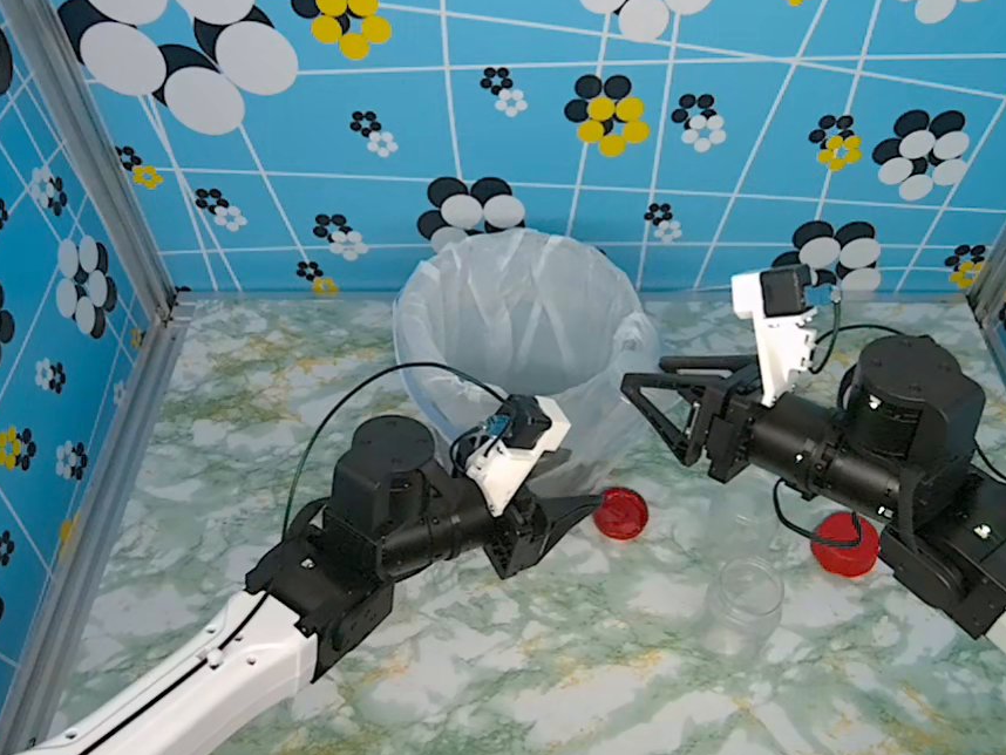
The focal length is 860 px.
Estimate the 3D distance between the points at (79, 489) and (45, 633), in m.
0.179
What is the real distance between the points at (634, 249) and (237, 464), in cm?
60.6
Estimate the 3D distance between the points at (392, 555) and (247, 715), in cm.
14.3
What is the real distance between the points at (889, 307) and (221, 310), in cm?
94.7
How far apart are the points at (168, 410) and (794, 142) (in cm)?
86.2
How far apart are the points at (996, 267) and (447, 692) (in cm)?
93.0
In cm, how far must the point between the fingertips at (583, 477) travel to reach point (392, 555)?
18.7
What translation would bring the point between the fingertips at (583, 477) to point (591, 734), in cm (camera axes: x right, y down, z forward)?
1.7, 26.8, 12.1
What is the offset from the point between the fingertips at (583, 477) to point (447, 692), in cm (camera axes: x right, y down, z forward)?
-12.8, 23.7, 15.1
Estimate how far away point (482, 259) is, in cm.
91.2
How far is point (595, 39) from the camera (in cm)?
97.7
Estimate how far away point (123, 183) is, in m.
1.104
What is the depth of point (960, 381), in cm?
49.6
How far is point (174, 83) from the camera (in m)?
1.006
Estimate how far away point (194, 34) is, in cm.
96.7
